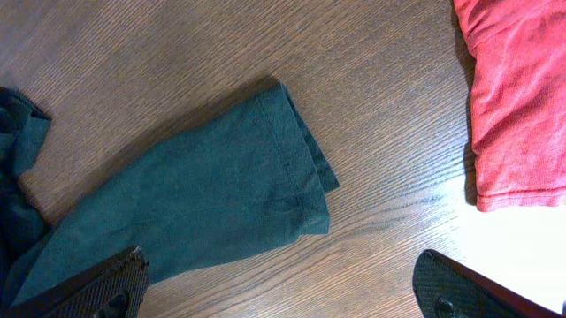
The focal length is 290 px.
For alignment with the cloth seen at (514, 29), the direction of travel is right.
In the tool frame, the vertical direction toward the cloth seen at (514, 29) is up.
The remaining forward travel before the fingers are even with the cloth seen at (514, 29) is 15.7 cm.
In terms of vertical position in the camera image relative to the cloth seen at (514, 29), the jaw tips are further down.
